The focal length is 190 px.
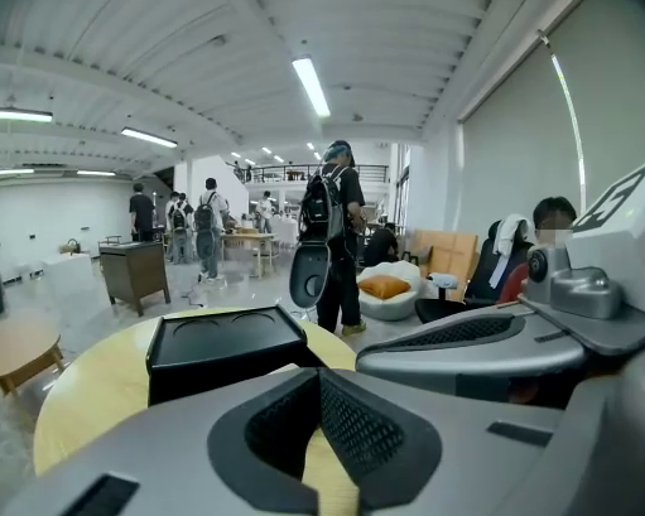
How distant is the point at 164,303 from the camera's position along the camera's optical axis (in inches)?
75.72

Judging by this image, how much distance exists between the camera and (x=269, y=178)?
5147 mm

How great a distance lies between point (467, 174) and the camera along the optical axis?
2208mm

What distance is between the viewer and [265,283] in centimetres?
298.1

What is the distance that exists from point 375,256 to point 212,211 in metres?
2.58

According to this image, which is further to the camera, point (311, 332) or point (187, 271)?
point (187, 271)

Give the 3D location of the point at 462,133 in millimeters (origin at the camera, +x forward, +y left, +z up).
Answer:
(2186, -1990, 1829)

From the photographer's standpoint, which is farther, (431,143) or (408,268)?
(431,143)

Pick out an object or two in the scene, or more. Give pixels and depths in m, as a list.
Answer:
- black container (224,347): 0.262 m

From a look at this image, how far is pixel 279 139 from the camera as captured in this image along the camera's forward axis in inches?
149.29

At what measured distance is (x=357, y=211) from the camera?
1.23 metres

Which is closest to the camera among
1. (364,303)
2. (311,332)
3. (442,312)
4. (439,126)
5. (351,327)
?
(311,332)

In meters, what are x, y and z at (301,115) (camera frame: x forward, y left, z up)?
(3.085, 0.365, 2.593)

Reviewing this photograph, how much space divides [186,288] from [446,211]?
393.4 centimetres

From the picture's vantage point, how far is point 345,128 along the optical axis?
11.551 ft

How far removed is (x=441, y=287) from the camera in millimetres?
1426

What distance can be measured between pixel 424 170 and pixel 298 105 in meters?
2.56

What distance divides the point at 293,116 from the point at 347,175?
113.50 inches
